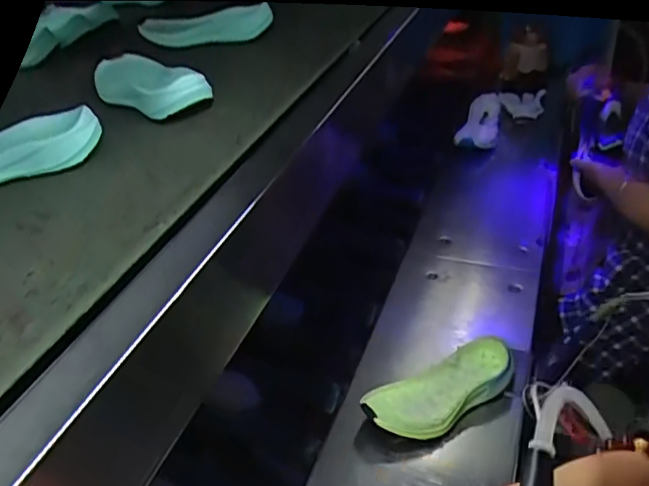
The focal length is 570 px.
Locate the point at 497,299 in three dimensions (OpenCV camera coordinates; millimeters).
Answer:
(295, 97, 980)

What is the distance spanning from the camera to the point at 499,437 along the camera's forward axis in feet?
2.56

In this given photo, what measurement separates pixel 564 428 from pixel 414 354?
23.1 centimetres

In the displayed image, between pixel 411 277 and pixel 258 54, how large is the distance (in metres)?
0.45

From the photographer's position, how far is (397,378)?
83.0cm

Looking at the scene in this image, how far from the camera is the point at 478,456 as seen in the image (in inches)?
29.45

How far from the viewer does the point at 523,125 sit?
1.46 metres

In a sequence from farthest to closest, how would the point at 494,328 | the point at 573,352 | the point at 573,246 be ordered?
the point at 573,246, the point at 494,328, the point at 573,352

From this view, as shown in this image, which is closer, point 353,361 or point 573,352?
point 573,352

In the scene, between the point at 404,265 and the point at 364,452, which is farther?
the point at 404,265

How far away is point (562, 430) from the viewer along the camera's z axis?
81.7 centimetres

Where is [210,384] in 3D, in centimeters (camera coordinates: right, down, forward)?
(-17.5, 21.7, 87.8)

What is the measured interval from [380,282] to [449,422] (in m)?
0.48

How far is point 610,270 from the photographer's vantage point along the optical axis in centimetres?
103.1

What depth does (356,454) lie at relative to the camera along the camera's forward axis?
2.502 ft

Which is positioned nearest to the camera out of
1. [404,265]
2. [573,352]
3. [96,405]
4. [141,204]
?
[141,204]

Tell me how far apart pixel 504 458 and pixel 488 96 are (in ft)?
3.07

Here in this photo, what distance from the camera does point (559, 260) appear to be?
117.0 cm

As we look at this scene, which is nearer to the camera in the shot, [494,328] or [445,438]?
[445,438]

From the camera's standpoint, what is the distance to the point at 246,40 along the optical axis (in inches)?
35.54

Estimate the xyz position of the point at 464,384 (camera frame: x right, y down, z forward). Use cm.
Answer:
(19.2, 19.4, 78.8)

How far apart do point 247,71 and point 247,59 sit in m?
0.02

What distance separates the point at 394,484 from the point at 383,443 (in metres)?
0.06
